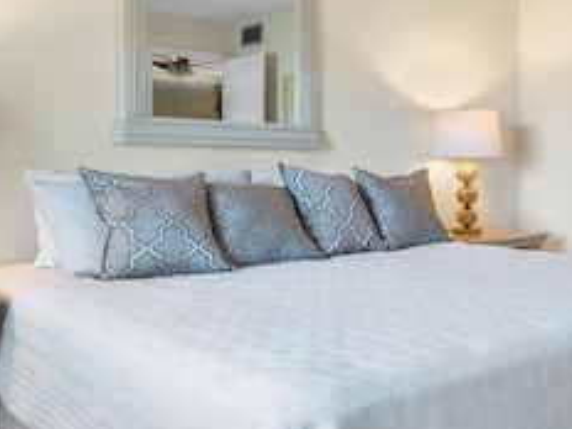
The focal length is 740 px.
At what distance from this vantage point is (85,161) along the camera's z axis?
317 cm

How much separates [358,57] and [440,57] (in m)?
0.60

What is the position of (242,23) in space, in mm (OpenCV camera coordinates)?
(-183, -894, 3492)

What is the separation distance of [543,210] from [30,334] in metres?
3.17

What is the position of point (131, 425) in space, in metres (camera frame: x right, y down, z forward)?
(-0.30, 0.43, 1.66)

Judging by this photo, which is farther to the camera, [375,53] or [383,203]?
[375,53]

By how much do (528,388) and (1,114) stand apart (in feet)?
7.41

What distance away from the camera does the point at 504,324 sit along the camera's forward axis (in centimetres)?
170

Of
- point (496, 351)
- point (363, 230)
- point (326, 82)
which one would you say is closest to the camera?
point (496, 351)

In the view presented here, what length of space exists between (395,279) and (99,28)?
1.66m

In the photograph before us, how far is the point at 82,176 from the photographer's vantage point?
2.78 meters

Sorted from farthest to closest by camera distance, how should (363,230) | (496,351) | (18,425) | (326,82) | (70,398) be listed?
(326,82)
(363,230)
(18,425)
(70,398)
(496,351)

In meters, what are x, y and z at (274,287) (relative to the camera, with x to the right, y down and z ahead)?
(-0.02, 0.22, 2.32)

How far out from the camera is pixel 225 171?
10.9 ft

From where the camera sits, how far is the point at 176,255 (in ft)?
8.44

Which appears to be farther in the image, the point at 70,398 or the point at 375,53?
the point at 375,53

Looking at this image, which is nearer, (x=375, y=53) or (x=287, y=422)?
(x=287, y=422)

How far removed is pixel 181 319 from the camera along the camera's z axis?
1919 mm

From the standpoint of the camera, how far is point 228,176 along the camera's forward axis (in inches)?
127

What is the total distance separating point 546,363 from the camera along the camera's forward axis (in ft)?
5.13

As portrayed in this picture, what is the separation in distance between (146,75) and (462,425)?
2.27 metres

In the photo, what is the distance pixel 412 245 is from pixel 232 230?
0.86 metres

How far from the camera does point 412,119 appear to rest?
4.10m
